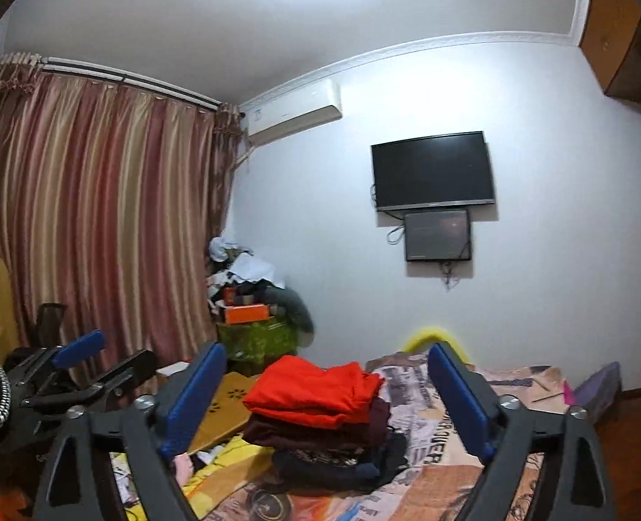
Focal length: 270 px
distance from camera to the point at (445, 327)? Close to 1.48 m.
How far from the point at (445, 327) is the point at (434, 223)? About 0.62 m.
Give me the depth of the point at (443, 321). 1.49 m or so.
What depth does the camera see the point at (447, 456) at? Maybe 0.42 m.
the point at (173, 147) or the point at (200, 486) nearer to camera It looks like the point at (200, 486) is nearer.
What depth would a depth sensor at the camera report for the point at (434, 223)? Approximately 1.43 m.
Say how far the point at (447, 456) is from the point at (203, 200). Somewhere around 2.20 m.
